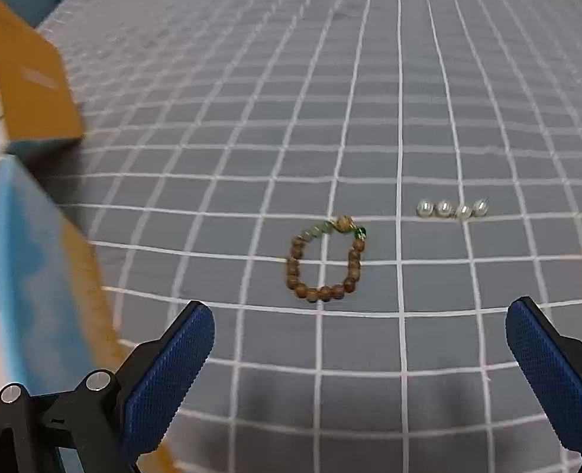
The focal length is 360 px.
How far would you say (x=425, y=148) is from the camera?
11.41 inches

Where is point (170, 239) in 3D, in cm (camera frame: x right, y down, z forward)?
(-9.4, 0.3, 27.3)

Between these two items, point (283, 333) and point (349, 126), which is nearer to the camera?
point (283, 333)

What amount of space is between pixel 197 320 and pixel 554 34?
2.044ft

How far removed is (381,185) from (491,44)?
0.317 meters

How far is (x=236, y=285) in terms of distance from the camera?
0.244m

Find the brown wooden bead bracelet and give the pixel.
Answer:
(325, 259)

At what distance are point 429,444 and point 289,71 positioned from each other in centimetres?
38.3

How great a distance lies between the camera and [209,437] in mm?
196

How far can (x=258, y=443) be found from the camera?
191 millimetres

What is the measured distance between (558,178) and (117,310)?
0.376 m

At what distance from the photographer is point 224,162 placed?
1.025 feet

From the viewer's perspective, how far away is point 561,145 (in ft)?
0.886

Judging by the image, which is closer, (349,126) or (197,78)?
(349,126)

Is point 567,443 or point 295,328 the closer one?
point 567,443

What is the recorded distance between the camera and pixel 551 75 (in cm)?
33.8

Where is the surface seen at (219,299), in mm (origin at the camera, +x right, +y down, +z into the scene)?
(-49, 42, 241)

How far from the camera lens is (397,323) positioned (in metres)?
0.213
